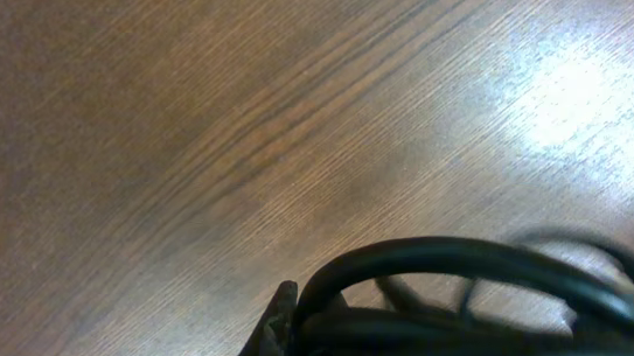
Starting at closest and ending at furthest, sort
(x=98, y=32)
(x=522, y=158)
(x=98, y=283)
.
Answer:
(x=98, y=32) → (x=98, y=283) → (x=522, y=158)

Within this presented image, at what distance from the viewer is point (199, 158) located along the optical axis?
0.702 ft

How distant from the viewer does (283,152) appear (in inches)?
8.68

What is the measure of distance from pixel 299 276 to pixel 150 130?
0.411 ft

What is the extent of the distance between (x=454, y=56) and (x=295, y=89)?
0.096 metres

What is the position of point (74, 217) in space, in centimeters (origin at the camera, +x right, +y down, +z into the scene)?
(-13.6, 2.2, 21.2)

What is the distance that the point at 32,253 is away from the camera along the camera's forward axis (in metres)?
0.213

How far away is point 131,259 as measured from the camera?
22.3 cm

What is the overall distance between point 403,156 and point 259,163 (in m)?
0.087

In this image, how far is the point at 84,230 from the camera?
0.703 feet

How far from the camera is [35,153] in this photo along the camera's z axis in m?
0.200

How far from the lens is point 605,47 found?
23.6cm

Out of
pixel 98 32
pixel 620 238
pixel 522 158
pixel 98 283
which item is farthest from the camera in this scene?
pixel 620 238

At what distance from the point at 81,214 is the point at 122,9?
0.113 metres

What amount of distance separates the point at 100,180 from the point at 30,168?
0.035 meters

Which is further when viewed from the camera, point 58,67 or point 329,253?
point 329,253

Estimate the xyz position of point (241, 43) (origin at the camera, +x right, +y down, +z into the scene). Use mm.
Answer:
(-41, -72, 202)

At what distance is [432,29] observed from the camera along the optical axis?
216 mm

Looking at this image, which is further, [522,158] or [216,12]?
[522,158]

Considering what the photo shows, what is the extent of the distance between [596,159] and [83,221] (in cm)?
32.7

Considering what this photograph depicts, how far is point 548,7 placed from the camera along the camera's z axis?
22.3 centimetres

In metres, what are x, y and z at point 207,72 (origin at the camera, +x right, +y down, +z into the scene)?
(-0.059, -0.057, 0.203)

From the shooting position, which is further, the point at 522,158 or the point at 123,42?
the point at 522,158
